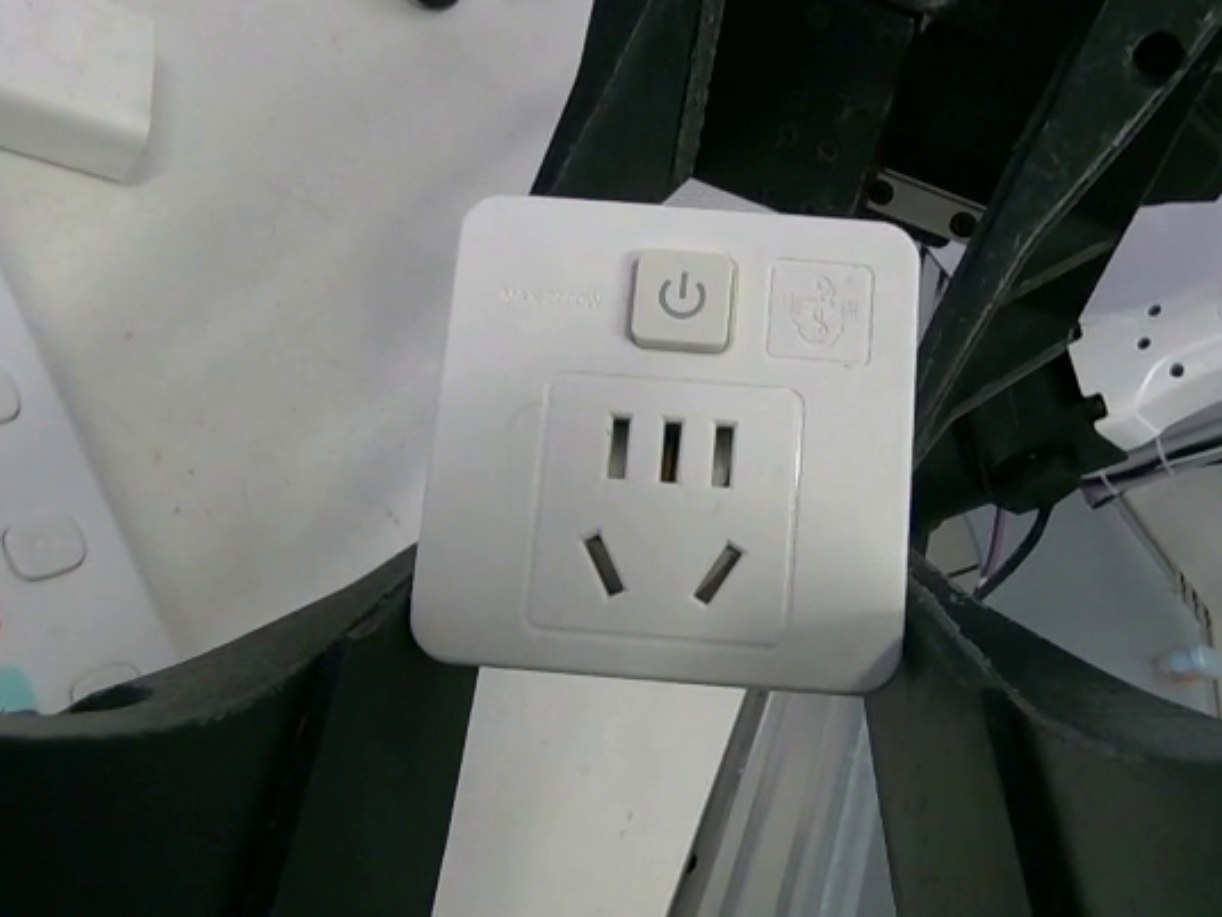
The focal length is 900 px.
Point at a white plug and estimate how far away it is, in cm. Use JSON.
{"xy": [671, 491], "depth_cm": 10.6}
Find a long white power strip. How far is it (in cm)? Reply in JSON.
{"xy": [67, 53], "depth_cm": 27.1}
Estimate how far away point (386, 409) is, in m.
0.34
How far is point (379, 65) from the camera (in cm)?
40.7
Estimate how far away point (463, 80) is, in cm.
44.4
